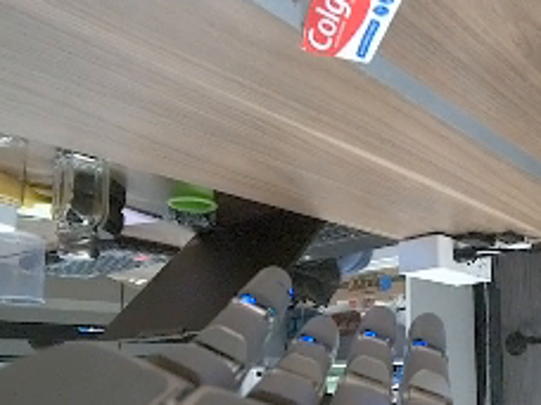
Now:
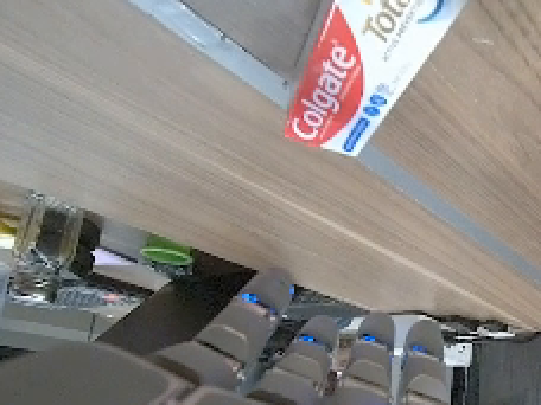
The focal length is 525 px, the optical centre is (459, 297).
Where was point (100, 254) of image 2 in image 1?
[128, 214]
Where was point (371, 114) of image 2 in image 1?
[381, 15]
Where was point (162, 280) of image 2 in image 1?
[187, 235]
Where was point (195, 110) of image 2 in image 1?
[211, 40]
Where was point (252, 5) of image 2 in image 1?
out of view
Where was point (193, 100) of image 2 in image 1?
[209, 30]
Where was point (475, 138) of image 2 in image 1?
[478, 33]
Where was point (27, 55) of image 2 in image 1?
[53, 5]
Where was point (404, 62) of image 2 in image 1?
out of view
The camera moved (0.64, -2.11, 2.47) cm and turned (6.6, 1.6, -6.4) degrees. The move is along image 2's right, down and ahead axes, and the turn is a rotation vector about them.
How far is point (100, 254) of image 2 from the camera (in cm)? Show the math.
Same point in image 1: (128, 214)
Lens distortion: small, but non-square pixels can throw off triangulation
Depth ≈ 66.1 cm
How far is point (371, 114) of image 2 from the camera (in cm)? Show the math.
Same point in image 1: (381, 15)
Lens distortion: small, but non-square pixels can throw off triangulation
Depth ≈ 21.1 cm
